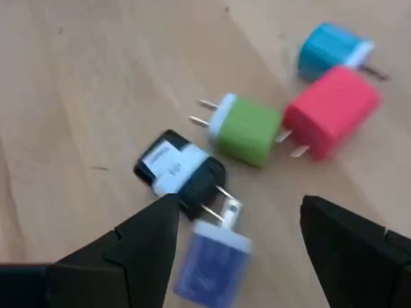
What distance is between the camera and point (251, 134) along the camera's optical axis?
141mm

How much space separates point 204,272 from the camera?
4.97 inches

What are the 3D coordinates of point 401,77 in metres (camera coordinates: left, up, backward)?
(-0.116, 0.046, -0.172)

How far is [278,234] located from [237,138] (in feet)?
0.17

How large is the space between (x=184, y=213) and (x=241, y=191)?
33 millimetres

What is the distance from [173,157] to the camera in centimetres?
13.5

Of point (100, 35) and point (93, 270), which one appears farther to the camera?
point (100, 35)

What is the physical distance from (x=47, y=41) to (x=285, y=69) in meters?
0.16

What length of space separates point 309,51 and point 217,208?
101 millimetres

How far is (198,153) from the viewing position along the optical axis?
0.439ft

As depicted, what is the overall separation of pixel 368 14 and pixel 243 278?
0.597 ft

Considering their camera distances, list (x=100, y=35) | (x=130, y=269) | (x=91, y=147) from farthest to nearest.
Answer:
(x=100, y=35) → (x=91, y=147) → (x=130, y=269)

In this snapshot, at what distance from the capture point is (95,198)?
0.527ft

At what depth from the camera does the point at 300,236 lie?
0.14 m

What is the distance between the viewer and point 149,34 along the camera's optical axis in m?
0.20

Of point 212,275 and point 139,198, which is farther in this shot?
point 139,198

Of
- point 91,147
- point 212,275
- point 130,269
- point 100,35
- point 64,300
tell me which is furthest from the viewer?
point 100,35

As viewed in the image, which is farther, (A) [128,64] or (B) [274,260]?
(A) [128,64]

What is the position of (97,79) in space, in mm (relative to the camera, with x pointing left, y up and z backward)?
(69, 48, -189)

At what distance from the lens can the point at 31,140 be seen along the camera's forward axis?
178 mm

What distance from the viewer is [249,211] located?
0.496 feet

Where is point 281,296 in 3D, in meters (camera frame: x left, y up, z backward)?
(-0.036, -0.067, -0.137)

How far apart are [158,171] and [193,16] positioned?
122 millimetres
